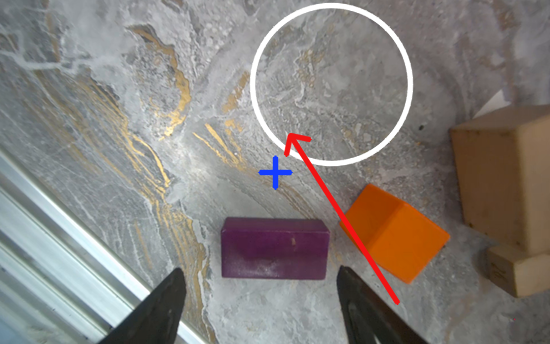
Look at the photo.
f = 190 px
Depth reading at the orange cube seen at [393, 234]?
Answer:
8.7 centimetres
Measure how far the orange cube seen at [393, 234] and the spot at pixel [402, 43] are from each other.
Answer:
8.9 centimetres
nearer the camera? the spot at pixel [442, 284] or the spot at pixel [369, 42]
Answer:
The spot at pixel [369, 42]
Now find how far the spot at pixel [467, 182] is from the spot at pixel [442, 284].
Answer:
6.6 centimetres
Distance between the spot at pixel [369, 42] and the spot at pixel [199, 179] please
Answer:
11.4 centimetres
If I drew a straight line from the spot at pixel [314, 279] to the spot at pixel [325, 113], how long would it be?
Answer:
8.6 centimetres
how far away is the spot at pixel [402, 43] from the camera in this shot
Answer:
9.8 centimetres
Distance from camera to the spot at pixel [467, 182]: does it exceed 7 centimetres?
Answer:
Yes
